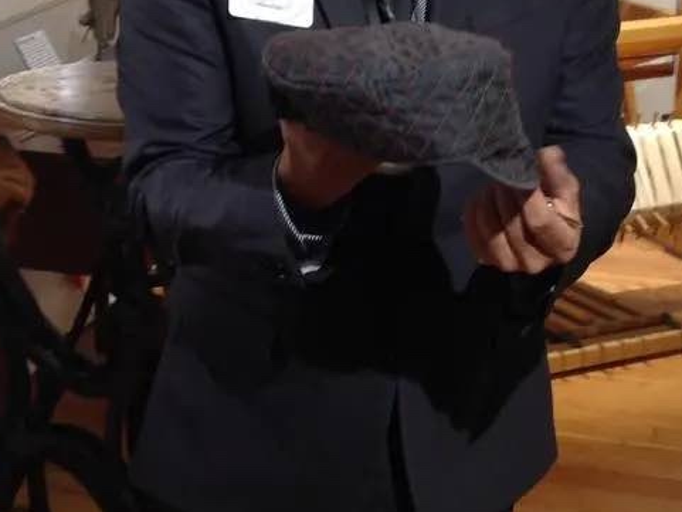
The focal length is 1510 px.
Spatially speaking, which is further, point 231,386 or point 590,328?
point 590,328

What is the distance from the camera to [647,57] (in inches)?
150

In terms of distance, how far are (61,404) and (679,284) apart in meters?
1.74

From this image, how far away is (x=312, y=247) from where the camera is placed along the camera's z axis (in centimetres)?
114

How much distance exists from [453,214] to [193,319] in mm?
259

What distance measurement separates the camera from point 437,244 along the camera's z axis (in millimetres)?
1276

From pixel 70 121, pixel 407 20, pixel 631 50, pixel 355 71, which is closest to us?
pixel 355 71

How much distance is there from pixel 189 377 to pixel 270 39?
34 cm

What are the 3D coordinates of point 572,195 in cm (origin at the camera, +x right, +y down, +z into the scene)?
(17, -5, 112)

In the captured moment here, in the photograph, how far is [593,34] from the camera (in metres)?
1.32

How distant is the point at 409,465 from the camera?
1.33 meters

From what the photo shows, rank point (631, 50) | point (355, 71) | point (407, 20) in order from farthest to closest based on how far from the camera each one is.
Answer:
point (631, 50) > point (407, 20) > point (355, 71)

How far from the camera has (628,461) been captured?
126 inches

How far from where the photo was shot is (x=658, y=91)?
4.85m

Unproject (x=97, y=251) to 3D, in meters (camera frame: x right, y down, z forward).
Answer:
(-0.48, -0.01, 2.95)

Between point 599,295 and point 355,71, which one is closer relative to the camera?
point 355,71

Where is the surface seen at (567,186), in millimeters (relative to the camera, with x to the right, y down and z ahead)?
(167, -52, 1120)

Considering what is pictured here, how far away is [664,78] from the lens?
16.0 feet

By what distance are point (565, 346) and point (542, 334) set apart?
225cm

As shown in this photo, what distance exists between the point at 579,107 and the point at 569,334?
2.44 m

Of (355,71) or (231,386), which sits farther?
(231,386)

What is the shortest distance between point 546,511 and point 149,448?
172cm

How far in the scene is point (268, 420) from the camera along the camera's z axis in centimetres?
135
